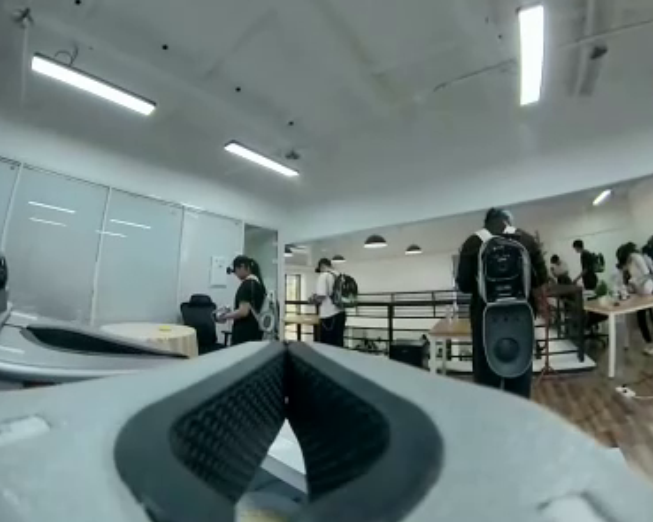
### At what distance from the camera does point column 353, row 119 appear? I need it in m. A rough figure will do. Tell me briefly.
Approximately 3.5 m.

### Depth to point column 169, row 142, please. I need it in m. A rough figure will do. Tell me briefly.
Maybe 3.0 m.

### With point column 255, row 411 as zero, what's the depth of point column 223, row 204? I need it in m. A rough figure will do. Tell me briefly.
3.7 m behind.

### How far does the camera sit from point column 68, row 269? I need it in m. A rough figure will do. Tell me briefly.
2.1 m or so.

### If I drew a straight line from point column 353, row 119 to point column 169, row 142, how long would it be? I need it in m. A rough figure will do. Answer in a sentence.
They're about 2.7 m apart.

### Quick one: depth of point column 365, row 124? I need it in m. A rough figure will do. Tell me briefly.
Roughly 3.6 m from the viewpoint.

